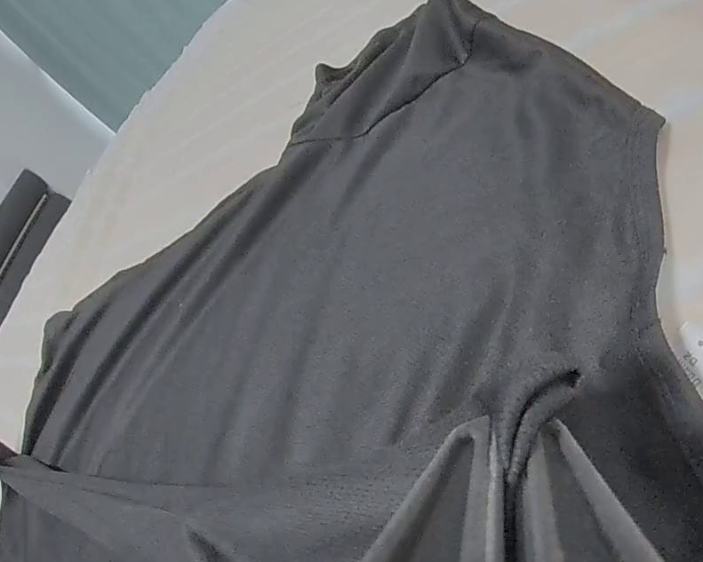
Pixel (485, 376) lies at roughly 15.5 centimeters from the camera.
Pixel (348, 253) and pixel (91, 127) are 264.0 centimeters apart.
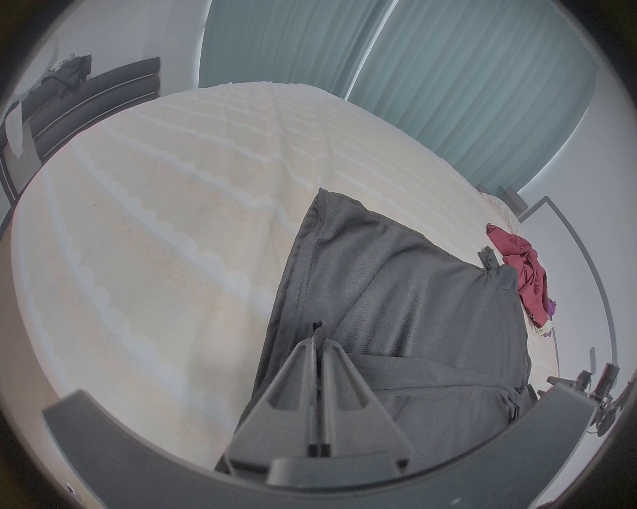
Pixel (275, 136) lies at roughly 25.0 centimeters from the camera.
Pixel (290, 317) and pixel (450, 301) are 19.0 centimeters apart.
